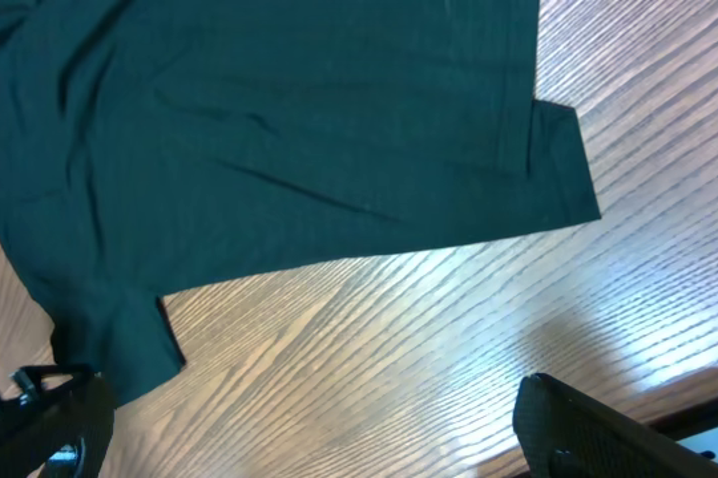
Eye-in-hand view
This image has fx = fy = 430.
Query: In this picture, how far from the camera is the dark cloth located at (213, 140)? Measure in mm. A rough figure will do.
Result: About 375 millimeters.
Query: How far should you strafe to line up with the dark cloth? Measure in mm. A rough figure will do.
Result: 90 millimeters to the left.
